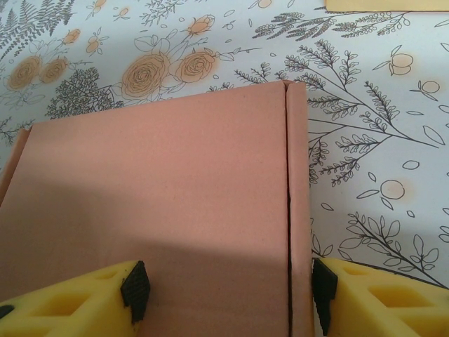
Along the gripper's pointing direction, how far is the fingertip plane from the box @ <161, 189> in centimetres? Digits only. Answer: 2.3
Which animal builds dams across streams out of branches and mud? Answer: The beaver
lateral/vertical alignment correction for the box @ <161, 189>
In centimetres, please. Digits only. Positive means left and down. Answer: [+2.6, -2.0]
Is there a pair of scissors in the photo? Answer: No, there are no scissors in view.
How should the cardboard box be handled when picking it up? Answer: Hold it firmly by a sturdy edge without squeezing hard enough to crush the cardboard.
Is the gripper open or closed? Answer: The gripper is open, with its two fingers well apart.
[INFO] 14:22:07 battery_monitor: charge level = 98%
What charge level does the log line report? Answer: The log line reports a charge level of 98%.
